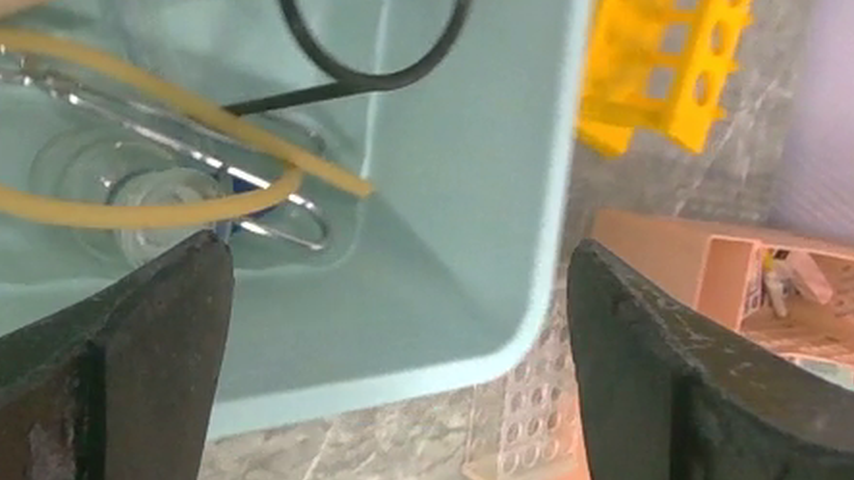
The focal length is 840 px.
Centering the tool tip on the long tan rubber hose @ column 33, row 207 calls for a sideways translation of 11 centimetres left.
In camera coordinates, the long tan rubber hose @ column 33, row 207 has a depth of 24 centimetres.
